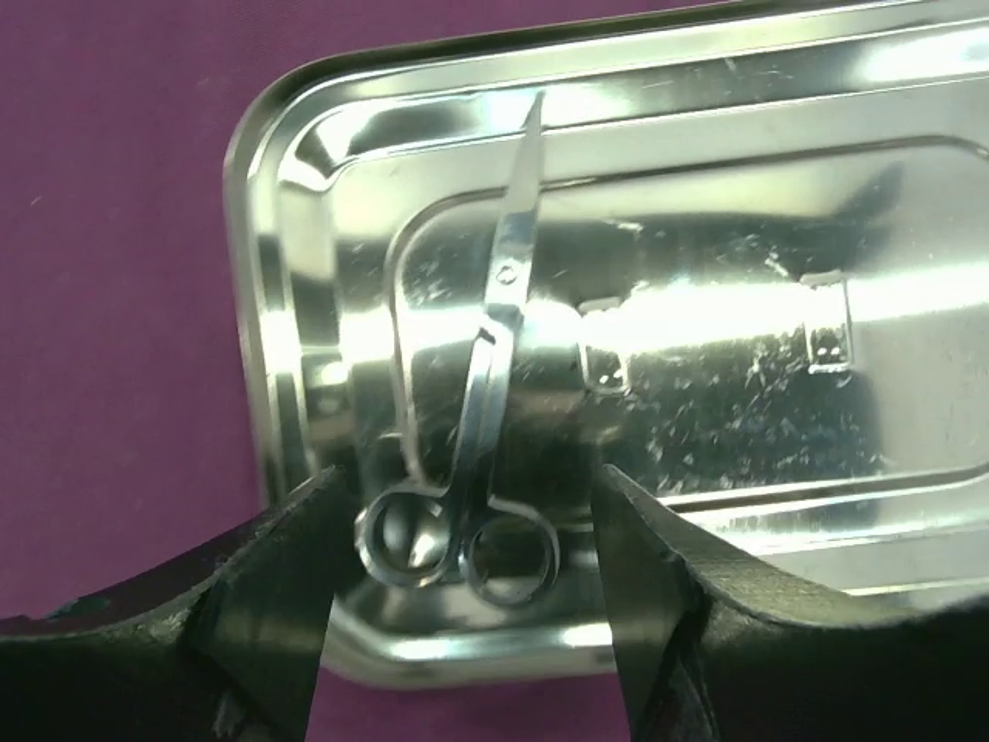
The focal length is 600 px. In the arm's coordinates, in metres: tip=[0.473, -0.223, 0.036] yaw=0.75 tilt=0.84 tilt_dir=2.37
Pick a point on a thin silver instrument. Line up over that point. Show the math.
Thin silver instrument: pixel (465, 506)
Where the gripper would land: (477, 466)
Gap right in the picture ≈ -0.003 m
Gap up in the picture ≈ -0.011 m
Picture right, in the arm's axes = (cos(yaw), sin(yaw)) = (cos(0.75), sin(0.75)) = (0.732, 0.682)
Picture up, in the arm's axes = (-sin(yaw), cos(yaw)) = (-0.682, 0.732)
Move = gap right × picture right + gap up × picture up = -0.003 × (0.732, 0.682) + (-0.011) × (-0.682, 0.732) = (0.005, -0.010) m
Target = tip + move = (0.473, -0.223) + (0.005, -0.010) = (0.478, -0.233) m
Distance to move = √(0.005² + (-0.010)²) = 0.011 m
Already lined up (within 0.02 m)? 0.011 < 0.02, so yes
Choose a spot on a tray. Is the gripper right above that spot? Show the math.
Tray: pixel (757, 316)
Where the gripper would land: (477, 466)
Gap right in the picture ≈ 0.074 m
Gap up in the picture ≈ 0.040 m
Picture right, in the arm's axes = (cos(yaw), sin(yaw)) = (cos(0.75), sin(0.75)) = (0.732, 0.682)
Picture up, in the arm's axes = (-sin(yaw), cos(yaw)) = (-0.682, 0.732)
Move = gap right × picture right + gap up × picture up = 0.074 × (0.732, 0.682) + 0.040 × (-0.682, 0.732) = (0.027, 0.080) m
Target = tip + move = (0.473, -0.223) + (0.027, 0.080) = (0.500, -0.143) m
Distance to move = √(0.027² + 0.080²) = 0.084 m
Lined up (within 0.02 m)? 0.084 ≥ 0.02, so no
